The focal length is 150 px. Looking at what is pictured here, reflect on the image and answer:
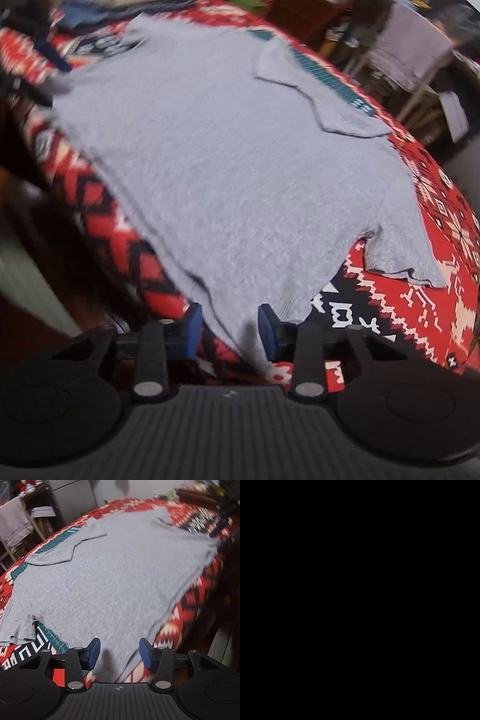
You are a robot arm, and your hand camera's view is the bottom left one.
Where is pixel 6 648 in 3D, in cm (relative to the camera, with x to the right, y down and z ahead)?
(-23.2, 9.5, 22.7)

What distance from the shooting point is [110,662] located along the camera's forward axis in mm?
179

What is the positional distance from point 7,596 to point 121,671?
37.8 cm

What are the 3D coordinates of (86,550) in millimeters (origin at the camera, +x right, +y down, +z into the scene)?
(-83, -125, 359)

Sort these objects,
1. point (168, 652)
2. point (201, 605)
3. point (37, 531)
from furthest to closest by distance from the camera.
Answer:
point (37, 531) > point (201, 605) > point (168, 652)

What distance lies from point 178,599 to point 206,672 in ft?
0.560

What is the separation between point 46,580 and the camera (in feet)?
1.053

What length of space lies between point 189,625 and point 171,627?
0.119 feet

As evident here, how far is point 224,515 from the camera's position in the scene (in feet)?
0.662

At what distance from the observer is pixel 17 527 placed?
906 millimetres

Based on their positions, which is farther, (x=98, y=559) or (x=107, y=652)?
(x=98, y=559)

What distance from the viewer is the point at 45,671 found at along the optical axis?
6.6cm

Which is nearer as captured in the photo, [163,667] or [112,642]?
[163,667]

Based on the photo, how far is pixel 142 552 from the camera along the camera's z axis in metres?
0.306

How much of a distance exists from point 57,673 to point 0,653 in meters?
0.164

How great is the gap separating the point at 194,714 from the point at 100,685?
43mm

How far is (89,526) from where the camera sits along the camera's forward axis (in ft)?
1.447

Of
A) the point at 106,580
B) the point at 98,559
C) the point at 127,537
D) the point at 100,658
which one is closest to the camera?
the point at 100,658

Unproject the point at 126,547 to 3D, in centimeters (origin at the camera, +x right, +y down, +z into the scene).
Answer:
(1.4, -12.2, 33.1)

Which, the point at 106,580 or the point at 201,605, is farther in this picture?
the point at 106,580

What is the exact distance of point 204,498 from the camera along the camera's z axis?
0.630 meters

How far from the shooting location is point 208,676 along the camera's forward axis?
58mm

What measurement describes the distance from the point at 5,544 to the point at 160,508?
4.075 ft
